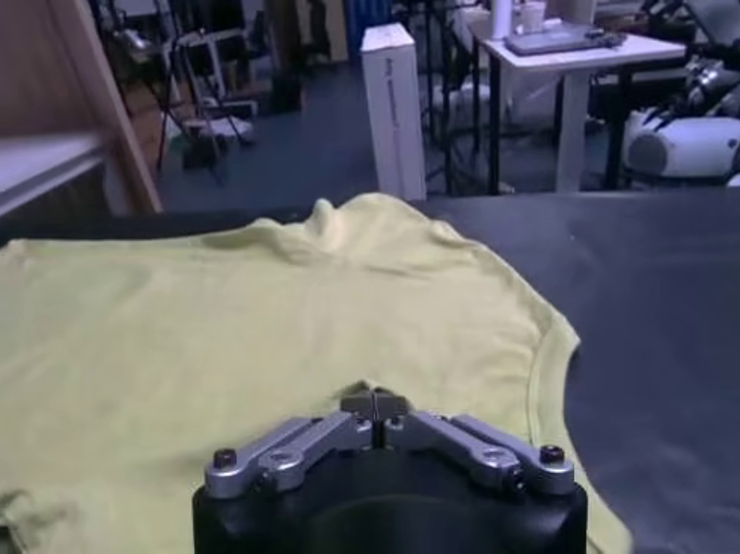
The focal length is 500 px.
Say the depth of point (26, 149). 110.6 cm
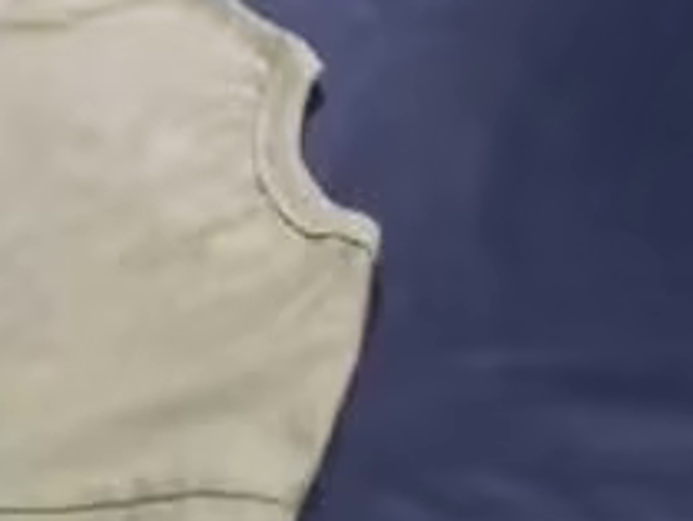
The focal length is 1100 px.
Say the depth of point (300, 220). 41.3 cm
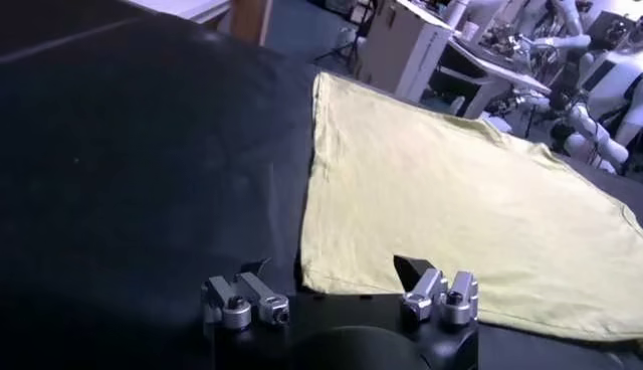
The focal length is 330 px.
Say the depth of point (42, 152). 29.7 cm
